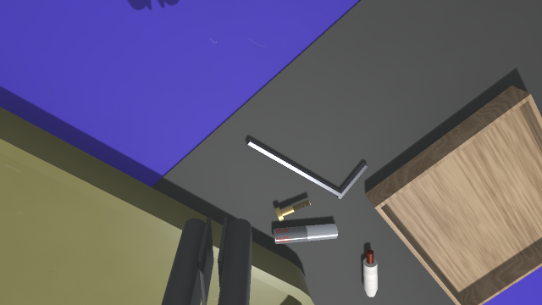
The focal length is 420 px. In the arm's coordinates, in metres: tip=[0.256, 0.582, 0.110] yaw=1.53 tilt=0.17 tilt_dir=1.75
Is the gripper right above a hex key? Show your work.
Hex key: at (306, 174)
Going straight down, the gripper lands at: (208, 125)
Gap right in the picture ≈ 0.061 m
Gap up in the picture ≈ -0.036 m
Picture right, in the arm's axes = (cos(yaw), sin(yaw)) = (cos(1.53), sin(1.53)) = (0.041, 0.999)
Picture up, in the arm's axes = (-sin(yaw), cos(yaw)) = (-0.999, 0.041)
Move = gap right × picture right + gap up × picture up = 0.061 × (0.041, 0.999) + (-0.036) × (-0.999, 0.041) = (0.038, 0.059) m
Target = tip + move = (0.256, 0.582) + (0.038, 0.059) = (0.294, 0.641) m
Distance to move = √(0.038² + 0.059²) = 0.070 m
Lined up (within 0.02 m)? 0.070 ≥ 0.02, so no
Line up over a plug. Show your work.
Plug: at (370, 274)
Going straight down, the gripper lands at: (208, 125)
Gap right in the picture ≈ 0.113 m
Gap up in the picture ≈ -0.123 m
Picture right, in the arm's axes = (cos(yaw), sin(yaw)) = (cos(1.53), sin(1.53)) = (0.041, 0.999)
Picture up, in the arm's axes = (-sin(yaw), cos(yaw)) = (-0.999, 0.041)
Move = gap right × picture right + gap up × picture up = 0.113 × (0.041, 0.999) + (-0.123) × (-0.999, 0.041) = (0.128, 0.108) m
Target = tip + move = (0.256, 0.582) + (0.128, 0.108) = (0.384, 0.690) m
Distance to move = √(0.128² + 0.108²) = 0.167 m
Lined up before the move (within 0.02 m)? 0.167 ≥ 0.02, so no
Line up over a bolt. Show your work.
Bolt: at (290, 209)
Going straight down, the gripper lands at: (208, 125)
Gap right in the picture ≈ 0.051 m
Gap up in the picture ≈ -0.061 m
Picture right, in the arm's axes = (cos(yaw), sin(yaw)) = (cos(1.53), sin(1.53)) = (0.041, 0.999)
Picture up, in the arm's axes = (-sin(yaw), cos(yaw)) = (-0.999, 0.041)
Move = gap right × picture right + gap up × picture up = 0.051 × (0.041, 0.999) + (-0.061) × (-0.999, 0.041) = (0.063, 0.048) m
Target = tip + move = (0.256, 0.582) + (0.063, 0.048) = (0.319, 0.630) m
Distance to move = √(0.063² + 0.048²) = 0.079 m
Lined up before the move (within 0.02 m)? 0.079 ≥ 0.02, so no
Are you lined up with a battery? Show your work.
Battery: at (305, 233)
Going straight down, the gripper lands at: (208, 125)
Gap right in the picture ≈ 0.061 m
Gap up in the picture ≈ -0.080 m
Picture right, in the arm's axes = (cos(yaw), sin(yaw)) = (cos(1.53), sin(1.53)) = (0.041, 0.999)
Picture up, in the arm's axes = (-sin(yaw), cos(yaw)) = (-0.999, 0.041)
Move = gap right × picture right + gap up × picture up = 0.061 × (0.041, 0.999) + (-0.080) × (-0.999, 0.041) = (0.082, 0.058) m
Target = tip + move = (0.256, 0.582) + (0.082, 0.058) = (0.338, 0.640) m
Distance to move = √(0.082² + 0.058²) = 0.100 m
Lined up (within 0.02 m)? 0.100 ≥ 0.02, so no
